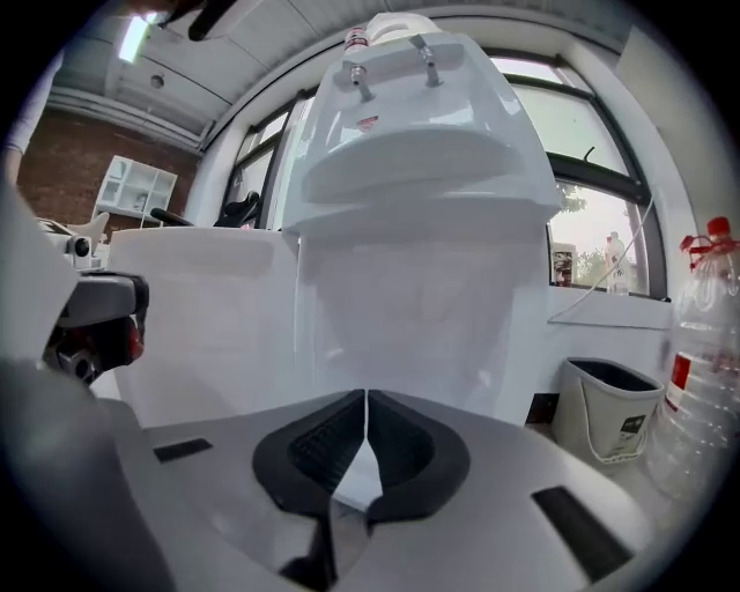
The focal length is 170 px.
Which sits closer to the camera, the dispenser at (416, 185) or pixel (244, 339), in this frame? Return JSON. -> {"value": "dispenser at (416, 185)"}
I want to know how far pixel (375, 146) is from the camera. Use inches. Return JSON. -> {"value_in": 4.5}
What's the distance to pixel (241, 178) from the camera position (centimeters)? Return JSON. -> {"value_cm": 153.0}
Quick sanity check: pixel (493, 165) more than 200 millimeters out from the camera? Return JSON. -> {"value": false}
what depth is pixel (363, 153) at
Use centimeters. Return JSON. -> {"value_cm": 11.9}
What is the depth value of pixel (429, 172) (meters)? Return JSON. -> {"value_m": 0.114}
